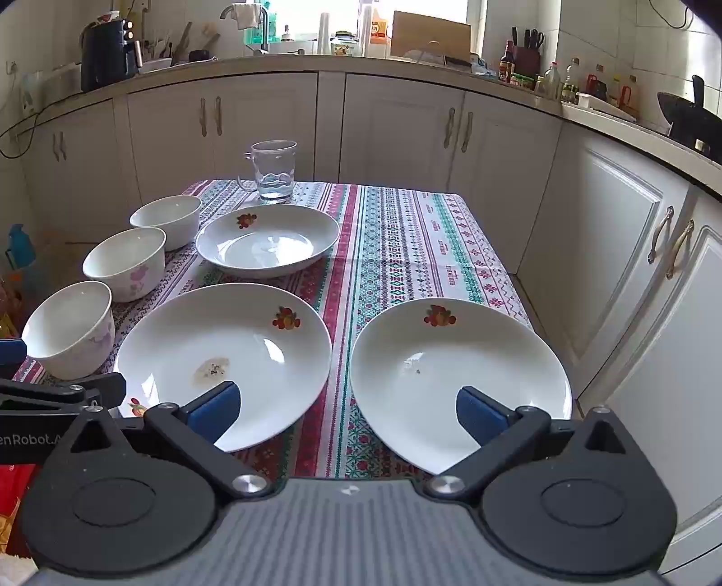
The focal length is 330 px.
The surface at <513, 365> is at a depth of two hundred seventy-seven millimetres.
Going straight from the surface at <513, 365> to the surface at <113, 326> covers three hundred seventy-nine millimetres.
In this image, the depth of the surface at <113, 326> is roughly two hundred sixty-eight millimetres.
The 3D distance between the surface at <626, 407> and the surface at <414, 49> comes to one thousand four hundred eighty-nine millimetres.
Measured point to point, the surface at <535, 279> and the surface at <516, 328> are one thousand six millimetres apart.
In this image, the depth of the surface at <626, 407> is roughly five hundred eighty millimetres.
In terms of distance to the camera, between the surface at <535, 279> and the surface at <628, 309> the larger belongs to the surface at <535, 279>.
